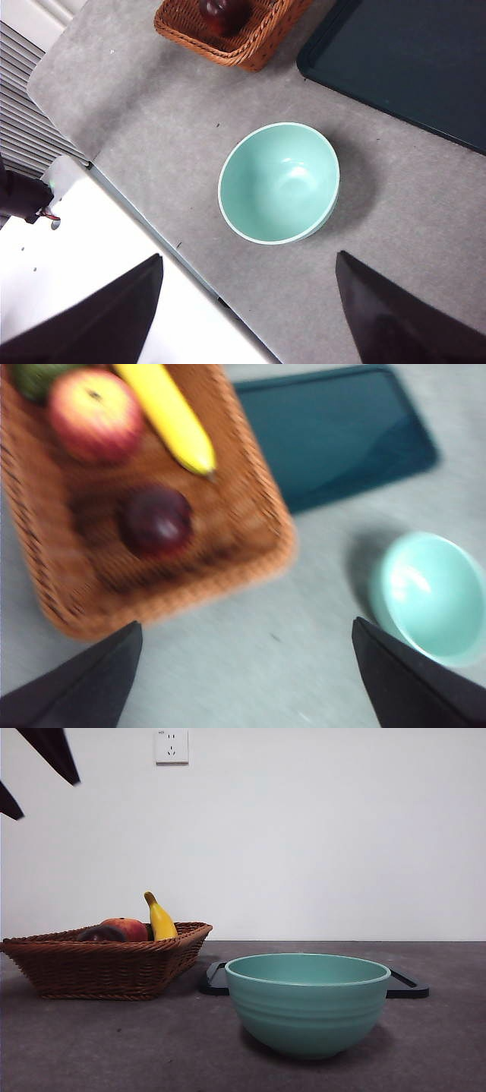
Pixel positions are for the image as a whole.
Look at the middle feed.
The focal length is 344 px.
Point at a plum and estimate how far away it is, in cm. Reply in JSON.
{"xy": [157, 521], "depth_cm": 25.6}
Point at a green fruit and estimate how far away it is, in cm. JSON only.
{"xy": [38, 375], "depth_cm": 27.5}
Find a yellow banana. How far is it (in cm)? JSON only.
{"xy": [166, 413], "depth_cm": 30.2}
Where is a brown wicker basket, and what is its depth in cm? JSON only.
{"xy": [266, 546], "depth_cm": 29.8}
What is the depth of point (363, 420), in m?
0.431
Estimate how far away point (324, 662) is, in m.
0.335
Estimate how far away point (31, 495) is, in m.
0.246
